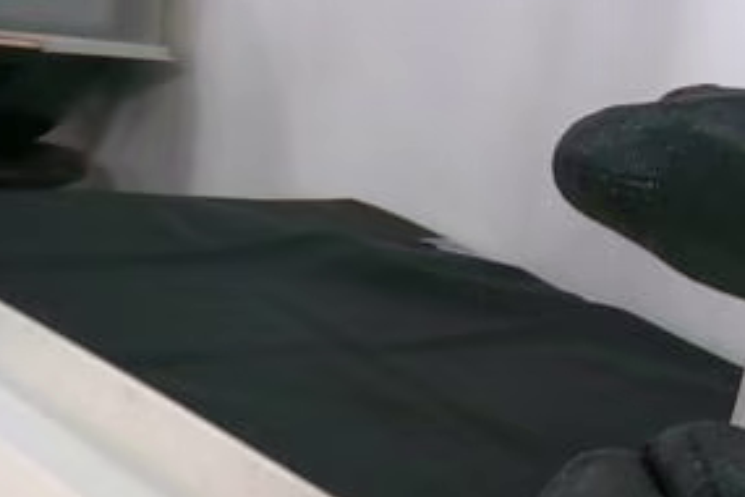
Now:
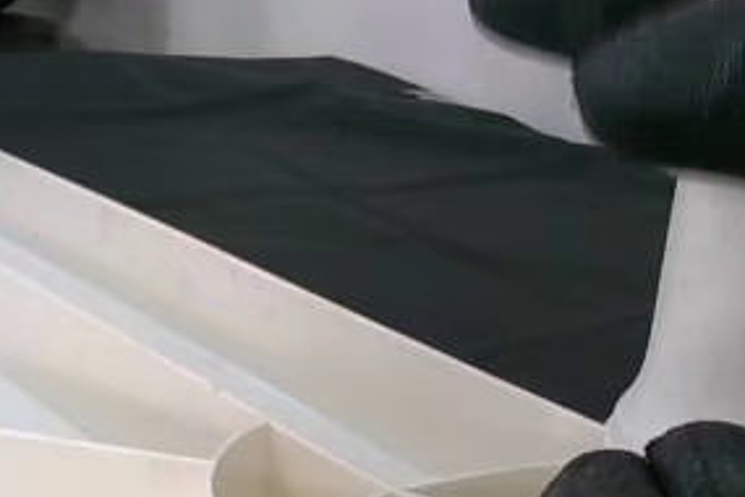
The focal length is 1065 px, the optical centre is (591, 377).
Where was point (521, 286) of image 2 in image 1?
[534, 459]
